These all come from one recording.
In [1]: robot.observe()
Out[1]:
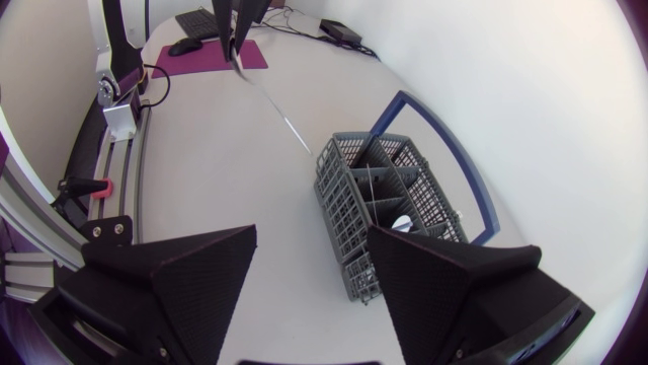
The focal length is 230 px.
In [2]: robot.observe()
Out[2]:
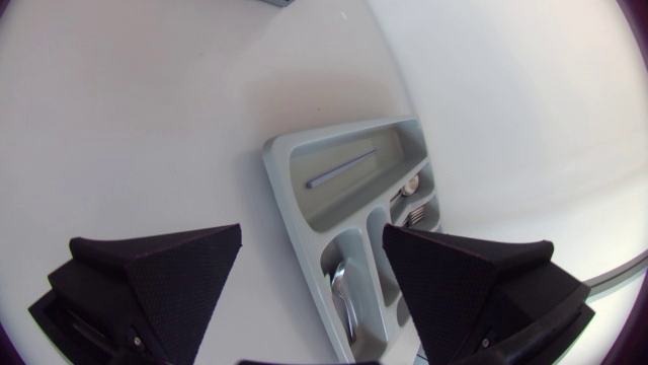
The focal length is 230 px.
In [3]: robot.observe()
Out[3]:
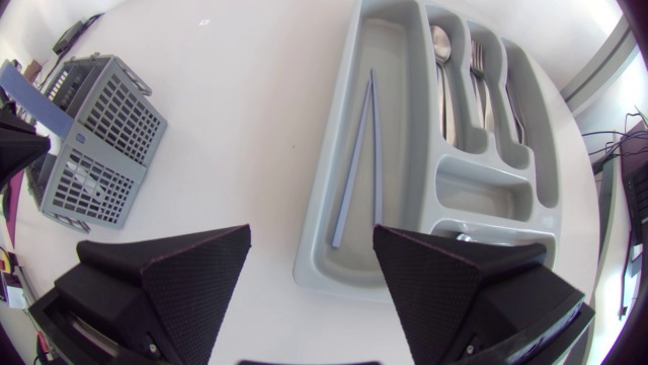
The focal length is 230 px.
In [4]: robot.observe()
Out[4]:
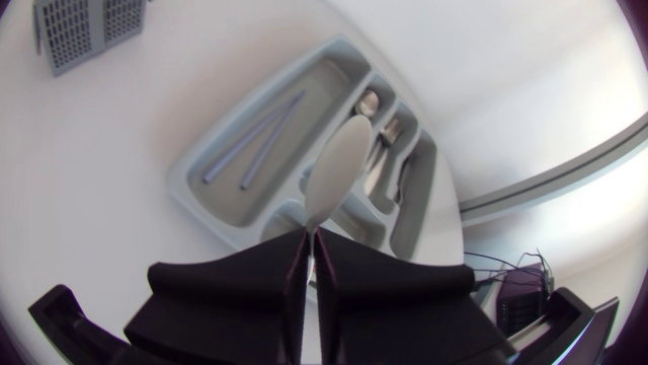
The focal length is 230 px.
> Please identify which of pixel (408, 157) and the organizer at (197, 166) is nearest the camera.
The organizer at (197, 166).
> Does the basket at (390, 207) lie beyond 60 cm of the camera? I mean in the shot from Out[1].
No.
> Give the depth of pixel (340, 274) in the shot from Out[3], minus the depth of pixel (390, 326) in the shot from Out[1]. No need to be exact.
-11 cm.
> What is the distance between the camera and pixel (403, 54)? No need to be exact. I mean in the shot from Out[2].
61 cm.
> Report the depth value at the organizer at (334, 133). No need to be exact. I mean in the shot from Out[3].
17 cm.
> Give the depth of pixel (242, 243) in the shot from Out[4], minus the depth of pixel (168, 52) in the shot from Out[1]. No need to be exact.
-39 cm.
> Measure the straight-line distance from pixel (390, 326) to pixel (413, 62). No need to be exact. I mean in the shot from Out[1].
90 cm.
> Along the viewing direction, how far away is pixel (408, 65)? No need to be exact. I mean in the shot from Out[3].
24 cm.
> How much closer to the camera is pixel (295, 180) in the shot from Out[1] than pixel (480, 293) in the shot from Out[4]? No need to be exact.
25 cm.
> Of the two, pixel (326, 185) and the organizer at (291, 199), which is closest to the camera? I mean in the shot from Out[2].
The organizer at (291, 199).
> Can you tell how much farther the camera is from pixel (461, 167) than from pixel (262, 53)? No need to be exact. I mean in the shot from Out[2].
38 cm.
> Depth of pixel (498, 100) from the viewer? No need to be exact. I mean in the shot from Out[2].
47 cm.
